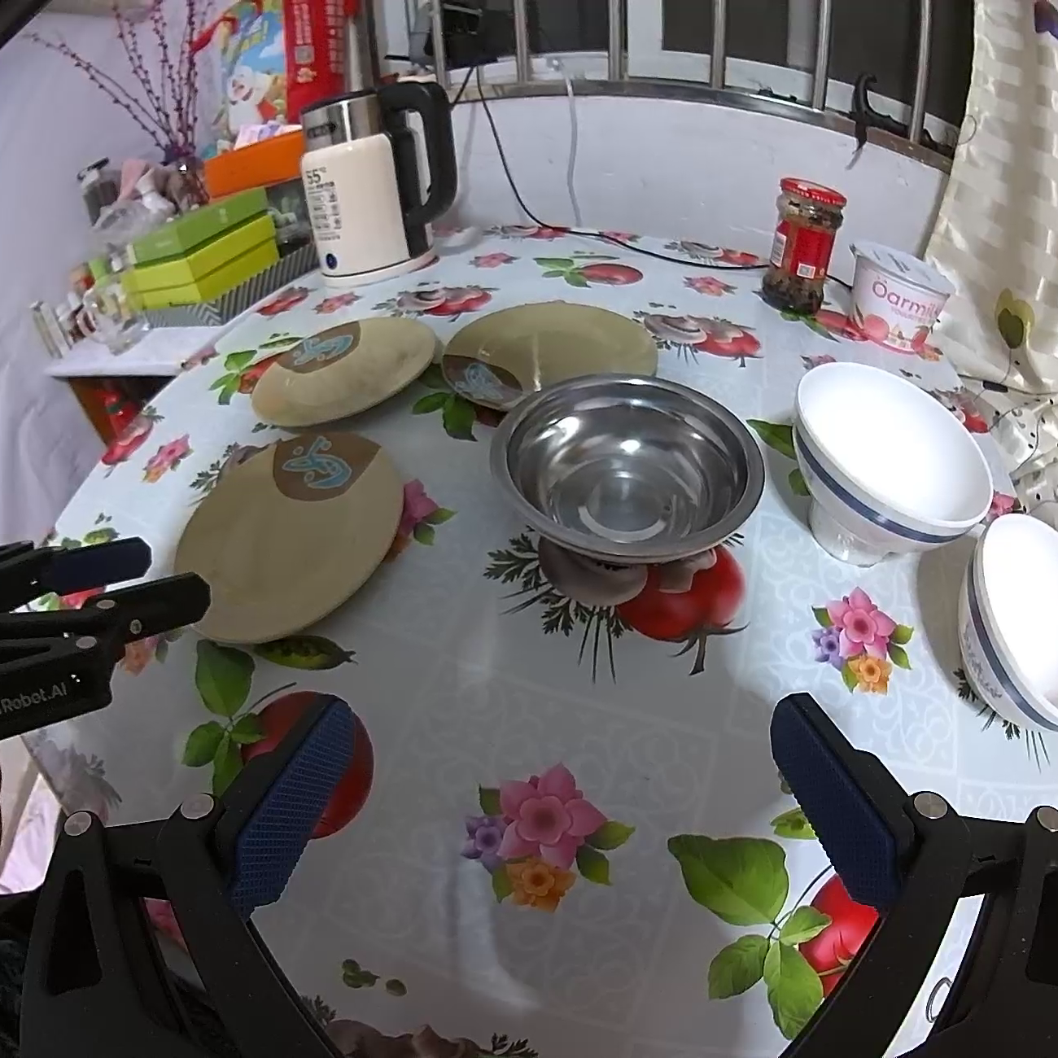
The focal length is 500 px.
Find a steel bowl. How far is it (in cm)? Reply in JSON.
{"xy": [622, 468], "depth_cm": 27.5}
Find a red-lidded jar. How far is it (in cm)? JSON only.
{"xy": [807, 207], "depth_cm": 32.8}
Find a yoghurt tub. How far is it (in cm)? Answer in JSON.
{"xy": [898, 291], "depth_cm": 34.0}
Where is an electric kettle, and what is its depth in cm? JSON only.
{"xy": [369, 215], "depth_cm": 42.2}
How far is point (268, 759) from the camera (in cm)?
7.6
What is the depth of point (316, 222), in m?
0.43
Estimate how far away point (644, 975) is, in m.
0.13
